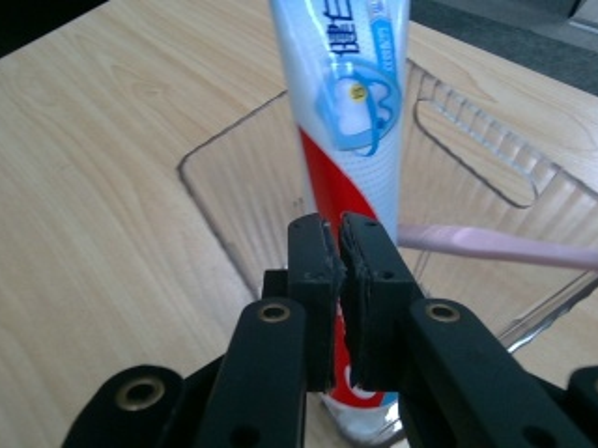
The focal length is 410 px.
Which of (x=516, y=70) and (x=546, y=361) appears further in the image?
(x=516, y=70)

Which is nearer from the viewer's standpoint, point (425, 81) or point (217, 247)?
point (217, 247)

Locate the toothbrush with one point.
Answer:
[518,247]

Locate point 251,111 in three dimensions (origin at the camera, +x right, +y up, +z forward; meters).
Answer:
(-0.036, 0.086, 0.308)

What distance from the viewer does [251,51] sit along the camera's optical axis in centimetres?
34.8

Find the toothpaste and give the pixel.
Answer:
(350, 112)

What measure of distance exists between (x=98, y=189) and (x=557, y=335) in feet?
0.953

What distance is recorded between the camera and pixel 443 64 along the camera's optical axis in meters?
0.314

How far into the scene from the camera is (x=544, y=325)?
0.666 ft

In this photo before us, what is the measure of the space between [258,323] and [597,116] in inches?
11.91

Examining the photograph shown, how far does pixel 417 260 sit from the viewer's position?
0.228m

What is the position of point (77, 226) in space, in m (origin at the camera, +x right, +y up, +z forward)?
(-0.146, -0.002, 0.265)

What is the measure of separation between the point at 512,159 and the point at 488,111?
0.045 m

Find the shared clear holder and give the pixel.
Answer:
(499, 196)

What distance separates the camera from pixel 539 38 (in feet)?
4.223

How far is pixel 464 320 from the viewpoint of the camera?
0.069 m

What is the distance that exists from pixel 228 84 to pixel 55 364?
0.231 m

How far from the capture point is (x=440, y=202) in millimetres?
250

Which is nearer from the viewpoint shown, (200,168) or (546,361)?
(546,361)

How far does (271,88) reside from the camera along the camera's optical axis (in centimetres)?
31.9
